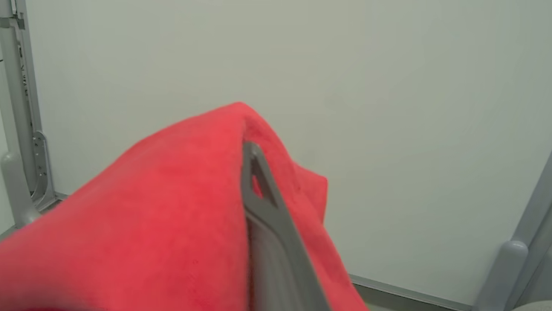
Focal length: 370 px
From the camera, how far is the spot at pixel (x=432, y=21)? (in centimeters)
50.6 cm.
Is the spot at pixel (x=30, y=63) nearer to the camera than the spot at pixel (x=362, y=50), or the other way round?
The spot at pixel (x=362, y=50).
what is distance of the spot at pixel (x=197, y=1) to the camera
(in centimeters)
53.8 cm.
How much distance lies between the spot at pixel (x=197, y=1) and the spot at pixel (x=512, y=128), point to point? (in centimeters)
48.9 cm.
